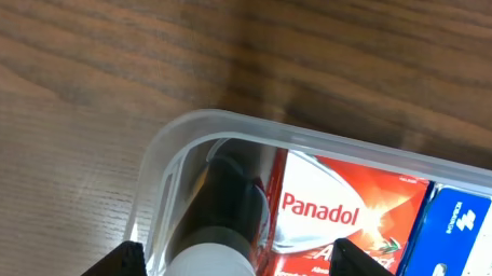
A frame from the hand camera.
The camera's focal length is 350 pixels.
Input: Sideways distance, fingertips to the container located at column 183, row 142? Give it in cm.
Output: The arm's lateral step to align the jaws with the container located at column 183, row 142 is 2.4 cm to the left.
Input: Please estimate how far the container located at column 183, row 142 lies ahead of the gripper tips along its pointing axis. Give it in cm.
Output: Depth-wise, along the approach, the container located at column 183, row 142 lies in front of the fingers by 10.2 cm.
